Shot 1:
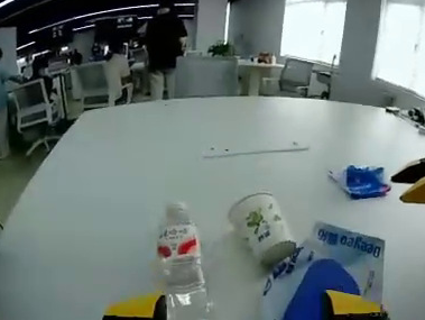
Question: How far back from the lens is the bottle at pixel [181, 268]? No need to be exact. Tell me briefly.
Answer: It's about 22 centimetres away.

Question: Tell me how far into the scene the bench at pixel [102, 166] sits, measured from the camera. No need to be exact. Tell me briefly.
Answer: Roughly 52 centimetres from the viewpoint.

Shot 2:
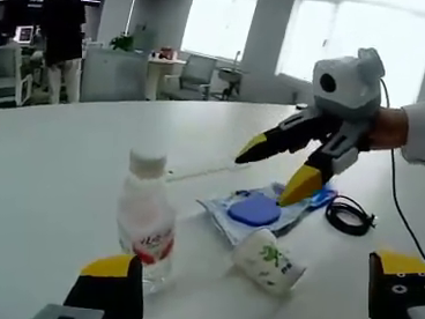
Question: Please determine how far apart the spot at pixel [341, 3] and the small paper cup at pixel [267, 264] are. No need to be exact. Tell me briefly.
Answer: 296 centimetres or so.

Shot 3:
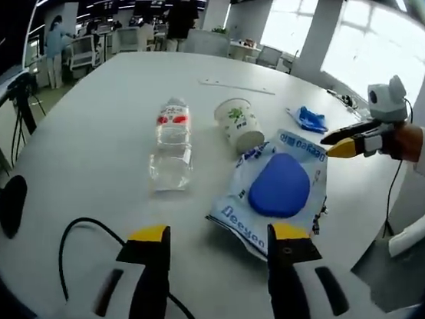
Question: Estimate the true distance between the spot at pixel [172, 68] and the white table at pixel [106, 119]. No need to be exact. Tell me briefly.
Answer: I get 41 centimetres.

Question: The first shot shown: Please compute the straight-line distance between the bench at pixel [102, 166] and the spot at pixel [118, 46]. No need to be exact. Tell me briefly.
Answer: Roughly 261 centimetres.

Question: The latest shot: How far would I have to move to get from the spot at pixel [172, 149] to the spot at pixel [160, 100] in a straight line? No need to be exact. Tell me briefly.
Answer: Around 21 centimetres, point to point.

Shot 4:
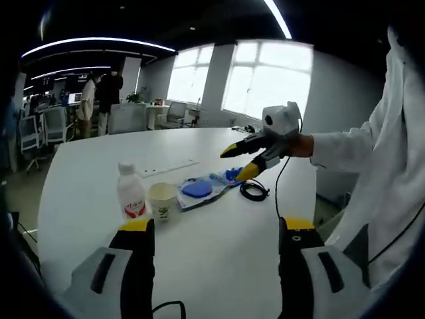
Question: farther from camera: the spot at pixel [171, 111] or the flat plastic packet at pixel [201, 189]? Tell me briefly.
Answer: The spot at pixel [171, 111] is farther.

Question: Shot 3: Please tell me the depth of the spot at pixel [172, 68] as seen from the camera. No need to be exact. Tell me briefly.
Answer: Roughly 56 centimetres.

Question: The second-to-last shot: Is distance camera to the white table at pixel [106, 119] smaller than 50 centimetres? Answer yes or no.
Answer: Yes.

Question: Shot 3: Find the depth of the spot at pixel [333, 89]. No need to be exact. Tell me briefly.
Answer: 190 centimetres or so.

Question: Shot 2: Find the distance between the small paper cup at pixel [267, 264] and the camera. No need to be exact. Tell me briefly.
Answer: 27 centimetres or so.

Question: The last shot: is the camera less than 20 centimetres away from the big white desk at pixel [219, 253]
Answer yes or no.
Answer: No.

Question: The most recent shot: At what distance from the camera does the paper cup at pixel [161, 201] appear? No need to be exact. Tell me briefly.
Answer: Estimated at 28 centimetres.

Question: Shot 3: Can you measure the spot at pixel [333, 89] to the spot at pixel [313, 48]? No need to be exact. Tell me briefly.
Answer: I'd say 93 centimetres.

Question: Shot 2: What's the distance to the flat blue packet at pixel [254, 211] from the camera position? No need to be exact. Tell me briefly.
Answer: 43 centimetres.

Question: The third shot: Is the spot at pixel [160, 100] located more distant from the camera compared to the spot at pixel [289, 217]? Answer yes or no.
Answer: Yes.

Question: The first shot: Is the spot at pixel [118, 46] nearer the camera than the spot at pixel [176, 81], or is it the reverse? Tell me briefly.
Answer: The spot at pixel [176, 81], it seems.

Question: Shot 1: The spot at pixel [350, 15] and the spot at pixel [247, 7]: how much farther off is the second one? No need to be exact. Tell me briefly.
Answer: By about 291 centimetres.

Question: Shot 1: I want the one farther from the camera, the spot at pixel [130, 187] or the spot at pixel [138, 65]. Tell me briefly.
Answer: The spot at pixel [138, 65] is the more distant one.

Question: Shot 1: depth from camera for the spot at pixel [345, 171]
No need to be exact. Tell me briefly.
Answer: The spot at pixel [345, 171] sits about 42 centimetres away.

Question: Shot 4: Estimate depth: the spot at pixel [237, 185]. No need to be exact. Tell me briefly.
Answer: It's roughly 55 centimetres from the lens.

